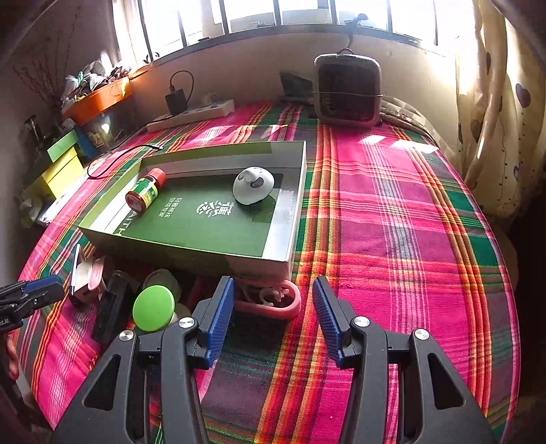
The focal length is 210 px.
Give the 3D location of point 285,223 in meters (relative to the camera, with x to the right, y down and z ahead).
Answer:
(0.012, -0.005, 0.181)

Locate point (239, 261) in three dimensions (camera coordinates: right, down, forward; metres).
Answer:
(-0.020, 0.019, 0.125)

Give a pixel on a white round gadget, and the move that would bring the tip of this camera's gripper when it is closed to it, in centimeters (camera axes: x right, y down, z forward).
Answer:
(253, 184), offset (-1.8, -7.8, 6.3)

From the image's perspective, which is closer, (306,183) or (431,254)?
(431,254)

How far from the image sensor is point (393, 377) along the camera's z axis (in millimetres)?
88

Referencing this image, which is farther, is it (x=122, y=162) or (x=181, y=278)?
(x=122, y=162)

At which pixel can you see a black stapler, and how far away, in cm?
[113, 314], 11.8 cm

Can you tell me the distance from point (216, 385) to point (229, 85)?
0.621m

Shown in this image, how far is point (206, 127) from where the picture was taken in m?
0.402

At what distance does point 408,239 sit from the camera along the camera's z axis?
0.154 m

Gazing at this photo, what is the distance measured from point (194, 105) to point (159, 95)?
0.476 ft

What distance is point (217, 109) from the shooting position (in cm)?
42.8

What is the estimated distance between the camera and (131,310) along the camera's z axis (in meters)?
0.137

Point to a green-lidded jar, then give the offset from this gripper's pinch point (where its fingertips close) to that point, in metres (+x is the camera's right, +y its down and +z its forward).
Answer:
(154, 307), offset (-0.074, 0.012, -0.020)

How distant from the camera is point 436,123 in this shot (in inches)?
14.86

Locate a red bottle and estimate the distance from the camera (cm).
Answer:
(147, 191), 21.2 cm

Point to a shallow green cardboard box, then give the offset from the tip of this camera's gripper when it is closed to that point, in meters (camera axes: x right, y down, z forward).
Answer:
(239, 227), offset (-0.030, -0.038, 0.055)

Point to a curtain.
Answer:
(495, 137)

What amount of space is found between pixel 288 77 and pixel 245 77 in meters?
0.118

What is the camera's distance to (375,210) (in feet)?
0.592

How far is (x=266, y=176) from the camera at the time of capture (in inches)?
7.66

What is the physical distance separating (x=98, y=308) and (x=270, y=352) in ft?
0.458
